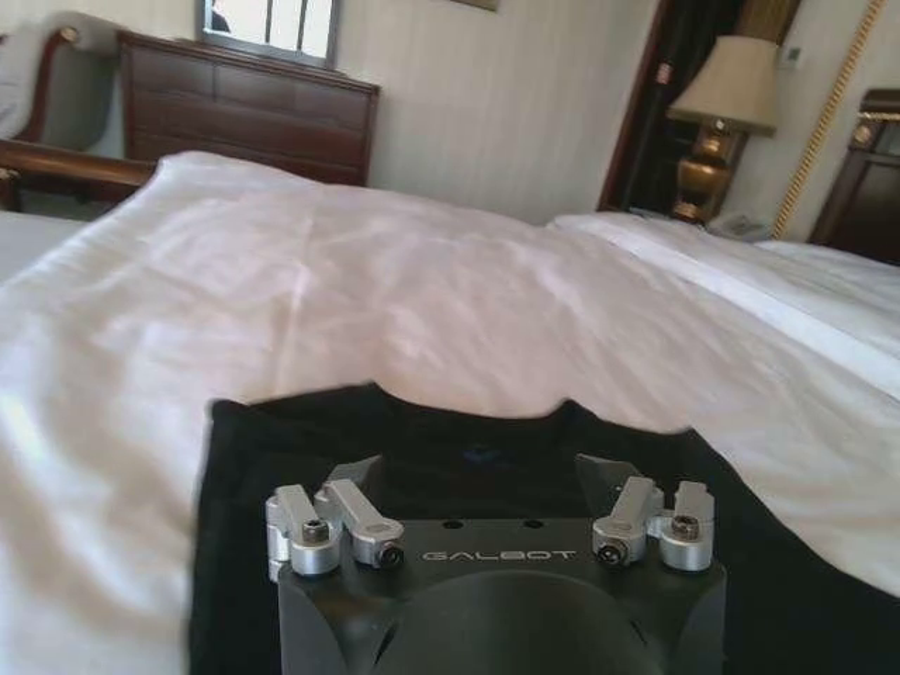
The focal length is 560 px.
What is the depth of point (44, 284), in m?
0.543
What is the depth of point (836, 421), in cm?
64.3
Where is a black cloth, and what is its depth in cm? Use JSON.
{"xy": [802, 618], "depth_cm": 33.9}
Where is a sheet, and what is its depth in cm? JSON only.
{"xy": [245, 281], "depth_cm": 64.2}
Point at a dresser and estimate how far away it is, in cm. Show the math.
Position in the image: (301, 120)
Edge pixels: (123, 94), (372, 128)
Size in the image = √((372 - 123)² + (128 - 94)²) = 251 px
Physical size ≈ 113.4 cm
Distance from the camera = focal length × physical size / size in the image = 560 × 113.4 / 251 = 253.0 cm
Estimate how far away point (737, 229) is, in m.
2.103
